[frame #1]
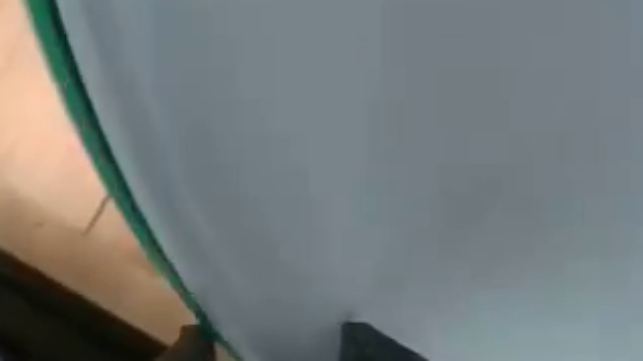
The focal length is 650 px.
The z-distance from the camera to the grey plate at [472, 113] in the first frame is 4.6 inches.
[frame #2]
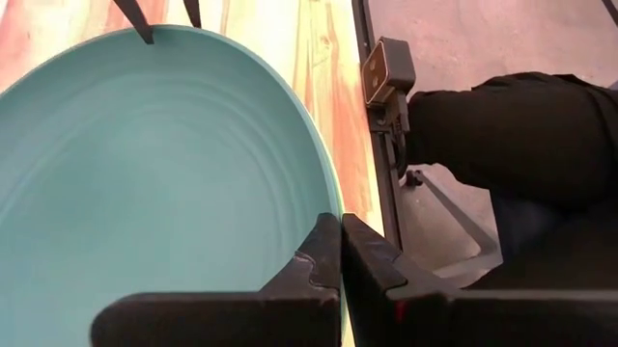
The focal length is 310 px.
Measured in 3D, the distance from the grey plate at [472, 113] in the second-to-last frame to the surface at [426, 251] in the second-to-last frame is 1.0 inches.
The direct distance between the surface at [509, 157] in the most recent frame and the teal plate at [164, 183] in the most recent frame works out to 23.0 inches.
